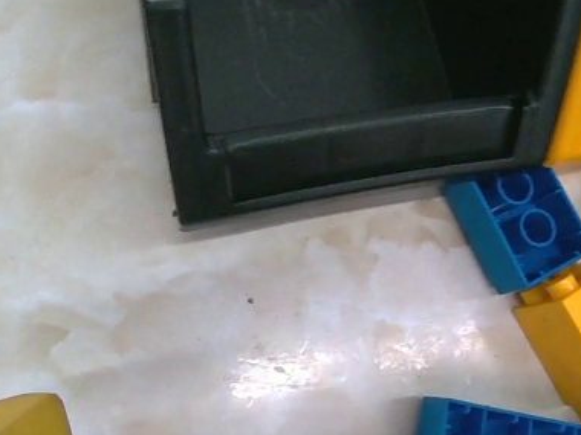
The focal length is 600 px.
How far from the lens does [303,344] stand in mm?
197

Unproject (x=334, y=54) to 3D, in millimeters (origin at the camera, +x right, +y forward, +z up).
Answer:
(16, 223, 61)

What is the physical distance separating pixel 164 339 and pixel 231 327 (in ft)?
0.069

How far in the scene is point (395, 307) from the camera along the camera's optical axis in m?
0.205

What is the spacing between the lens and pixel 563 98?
0.586 ft

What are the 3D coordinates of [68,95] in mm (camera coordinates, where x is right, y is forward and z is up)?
(-74, 205, 41)

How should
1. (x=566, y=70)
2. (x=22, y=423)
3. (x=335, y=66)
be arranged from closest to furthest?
(x=22, y=423) → (x=566, y=70) → (x=335, y=66)

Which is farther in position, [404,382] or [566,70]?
[404,382]

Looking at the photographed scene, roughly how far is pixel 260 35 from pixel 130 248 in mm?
89

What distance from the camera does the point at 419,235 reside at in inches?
8.40

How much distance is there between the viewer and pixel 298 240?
206 mm

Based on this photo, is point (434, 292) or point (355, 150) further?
point (434, 292)

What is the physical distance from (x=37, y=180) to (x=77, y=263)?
1.18 inches

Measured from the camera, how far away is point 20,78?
20.4 centimetres

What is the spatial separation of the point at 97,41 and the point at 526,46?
14.3cm

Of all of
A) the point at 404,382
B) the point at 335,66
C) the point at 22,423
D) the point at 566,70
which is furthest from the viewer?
the point at 335,66

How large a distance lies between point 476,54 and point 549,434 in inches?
5.03

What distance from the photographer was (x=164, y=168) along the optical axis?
0.670ft

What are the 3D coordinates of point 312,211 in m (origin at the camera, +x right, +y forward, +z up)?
(0.008, 0.209, 0.002)

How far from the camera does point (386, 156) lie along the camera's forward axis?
17.7 cm

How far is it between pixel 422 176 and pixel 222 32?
0.091m

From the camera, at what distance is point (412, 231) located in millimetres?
213

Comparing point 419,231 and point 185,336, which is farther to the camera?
point 419,231
